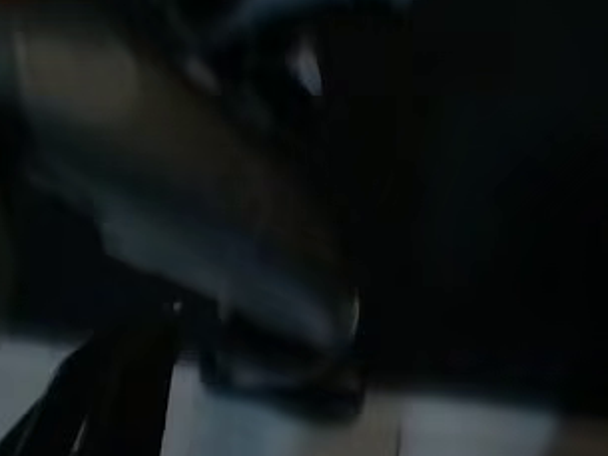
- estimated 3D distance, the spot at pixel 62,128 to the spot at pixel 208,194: 10.3 centimetres
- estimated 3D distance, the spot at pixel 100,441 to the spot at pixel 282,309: 49.0 centimetres
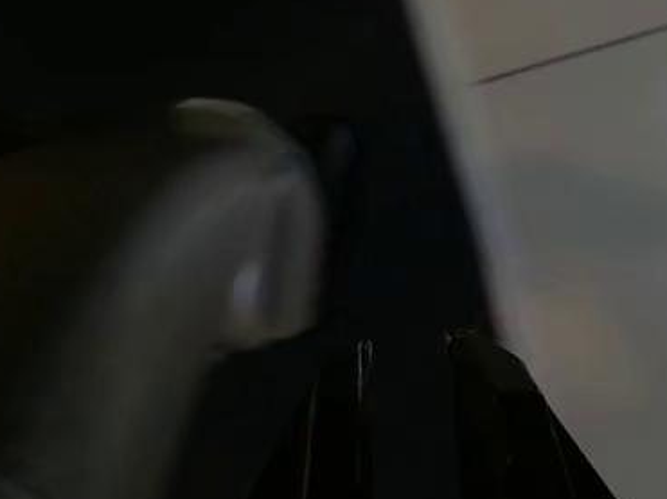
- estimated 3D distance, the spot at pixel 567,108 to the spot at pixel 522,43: 6.2 centimetres
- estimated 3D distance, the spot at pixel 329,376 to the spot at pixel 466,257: 50.7 centimetres
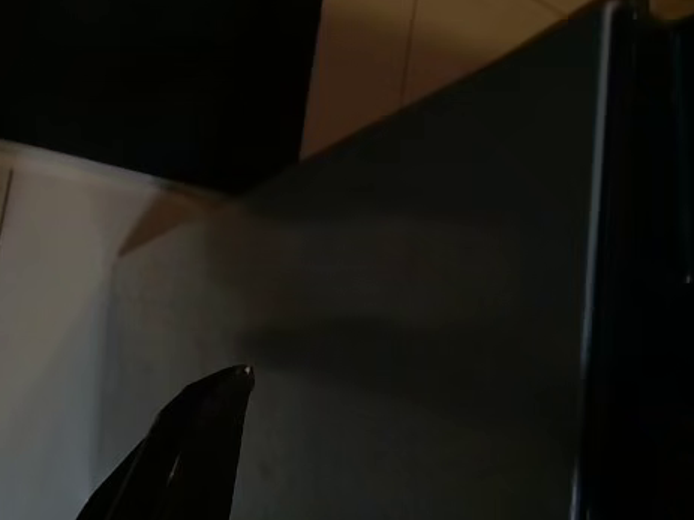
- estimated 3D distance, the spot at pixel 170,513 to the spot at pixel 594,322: 9.8 centimetres
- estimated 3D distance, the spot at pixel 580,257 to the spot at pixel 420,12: 100.4 centimetres
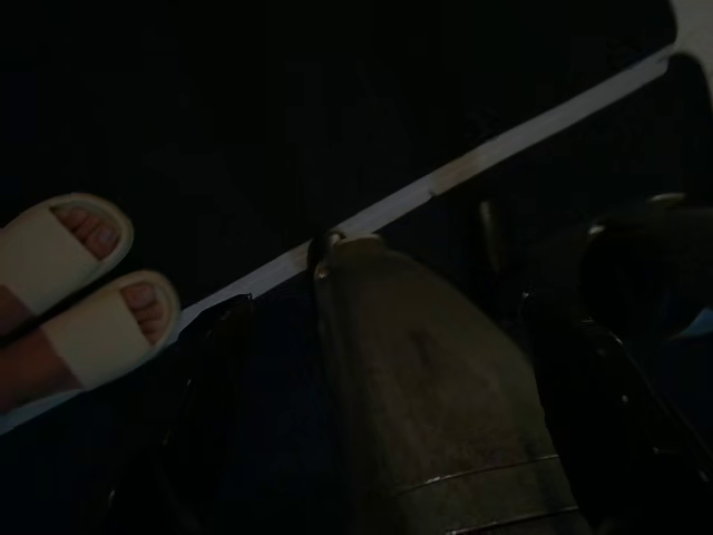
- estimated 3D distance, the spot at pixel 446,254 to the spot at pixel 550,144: 22.8 centimetres
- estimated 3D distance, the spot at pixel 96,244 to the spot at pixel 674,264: 51.9 centimetres
